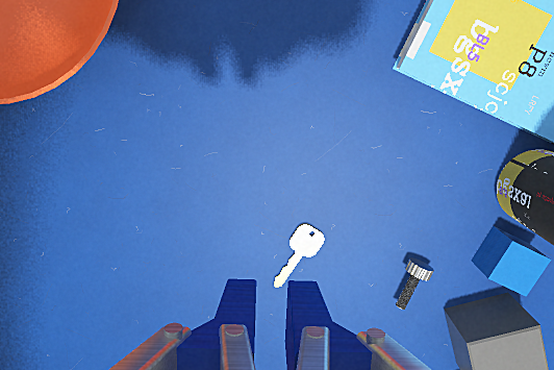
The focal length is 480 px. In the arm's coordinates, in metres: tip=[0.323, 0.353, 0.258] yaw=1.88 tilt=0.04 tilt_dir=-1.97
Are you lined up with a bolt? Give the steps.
Bolt: at (413, 280)
Where the gripper would land: (274, 171)
Error right in the picture: about 0.106 m
Error up in the picture: about -0.075 m
Picture right, in the arm's axes = (cos(yaw), sin(yaw)) = (cos(1.88), sin(1.88)) = (-0.304, 0.953)
Picture up, in the arm's axes = (-sin(yaw), cos(yaw)) = (-0.953, -0.304)
Move = error right * picture right + error up * picture up = 0.106 * (-0.304, 0.953) + (-0.075) * (-0.953, -0.304) = (0.039, 0.124) m
Target = tip + move = (0.323, 0.353) + (0.039, 0.124) = (0.362, 0.477) m
Length of the move = sqrt(0.039^2 + 0.124^2) = 0.130 m
Lined up (within 0.02 m)? 0.130 >= 0.02, so no
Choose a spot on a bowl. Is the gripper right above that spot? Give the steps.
Bowl: at (21, 9)
Where the gripper would land: (274, 171)
Error right in the picture: about -0.172 m
Error up in the picture: about 0.104 m
Picture right, in the arm's axes = (cos(yaw), sin(yaw)) = (cos(1.88), sin(1.88)) = (-0.304, 0.953)
Picture up, in the arm's axes = (-sin(yaw), cos(yaw)) = (-0.953, -0.304)
Move = error right * picture right + error up * picture up = -0.172 * (-0.304, 0.953) + 0.104 * (-0.953, -0.304) = (-0.047, -0.196) m
Target = tip + move = (0.323, 0.353) + (-0.047, -0.196) = (0.276, 0.157) m
Length of the move = sqrt((-0.047)^2 + (-0.196)^2) = 0.202 m
Lined up (within 0.02 m)? 0.202 >= 0.02, so no
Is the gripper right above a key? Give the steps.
Key: at (301, 248)
Where the gripper would land: (274, 171)
Error right in the picture: about 0.023 m
Error up in the picture: about -0.058 m
Picture right, in the arm's axes = (cos(yaw), sin(yaw)) = (cos(1.88), sin(1.88)) = (-0.304, 0.953)
Picture up, in the arm's axes = (-sin(yaw), cos(yaw)) = (-0.953, -0.304)
Move = error right * picture right + error up * picture up = 0.023 * (-0.304, 0.953) + (-0.058) * (-0.953, -0.304) = (0.048, 0.040) m
Target = tip + move = (0.323, 0.353) + (0.048, 0.040) = (0.371, 0.393) m
Length of the move = sqrt(0.048^2 + 0.040^2) = 0.062 m
Lined up (within 0.02 m)? 0.062 >= 0.02, so no
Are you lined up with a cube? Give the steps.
Cube: at (510, 261)
Where the gripper would land: (274, 171)
Error right in the picture: about 0.164 m
Error up in the picture: about -0.049 m
Picture right, in the arm's axes = (cos(yaw), sin(yaw)) = (cos(1.88), sin(1.88)) = (-0.304, 0.953)
Picture up, in the arm's axes = (-sin(yaw), cos(yaw)) = (-0.953, -0.304)
Move = error right * picture right + error up * picture up = 0.164 * (-0.304, 0.953) + (-0.049) * (-0.953, -0.304) = (-0.003, 0.171) m
Target = tip + move = (0.323, 0.353) + (-0.003, 0.171) = (0.320, 0.524) m
Length of the move = sqrt((-0.003)^2 + 0.171^2) = 0.171 m
Lined up (within 0.02 m)? 0.171 >= 0.02, so no
